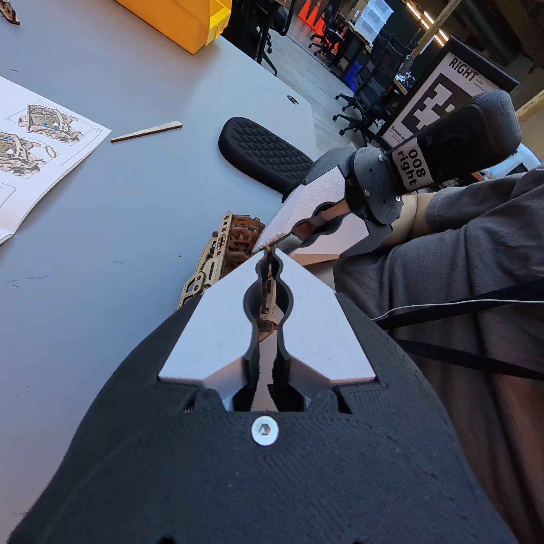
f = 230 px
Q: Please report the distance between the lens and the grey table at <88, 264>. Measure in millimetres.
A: 171 mm.
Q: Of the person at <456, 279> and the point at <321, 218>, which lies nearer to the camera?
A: The point at <321, 218>.
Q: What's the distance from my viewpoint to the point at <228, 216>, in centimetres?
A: 17.3 cm.
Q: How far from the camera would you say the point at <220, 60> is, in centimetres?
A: 47.9 cm.
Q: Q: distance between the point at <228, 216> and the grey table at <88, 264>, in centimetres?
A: 11.1 cm.
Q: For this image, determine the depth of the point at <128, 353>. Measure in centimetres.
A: 15.7 cm.
